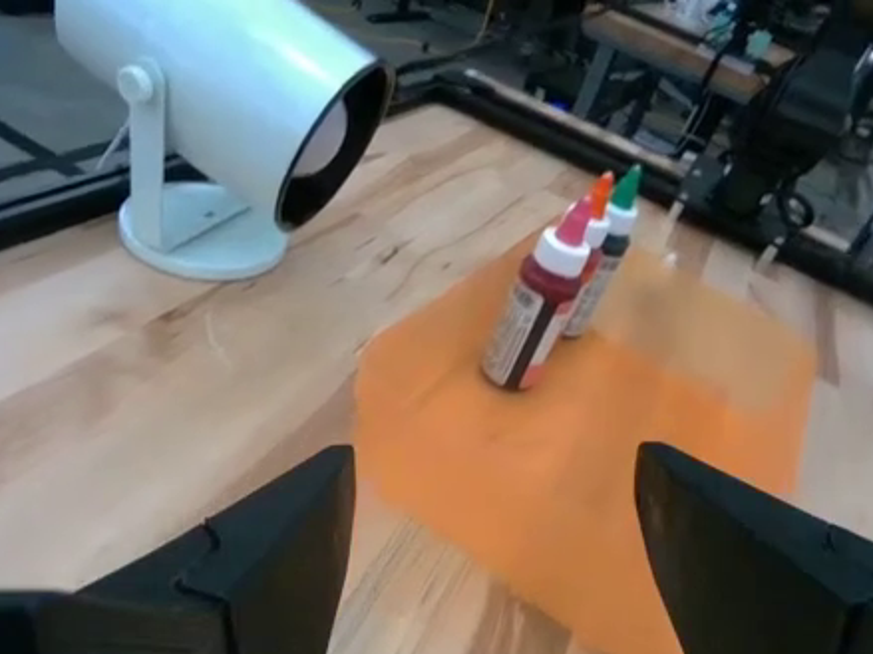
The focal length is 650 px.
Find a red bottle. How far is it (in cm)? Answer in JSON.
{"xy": [541, 299], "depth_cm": 35.8}
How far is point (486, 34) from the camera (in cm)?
393.4
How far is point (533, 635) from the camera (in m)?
0.281
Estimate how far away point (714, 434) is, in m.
0.430
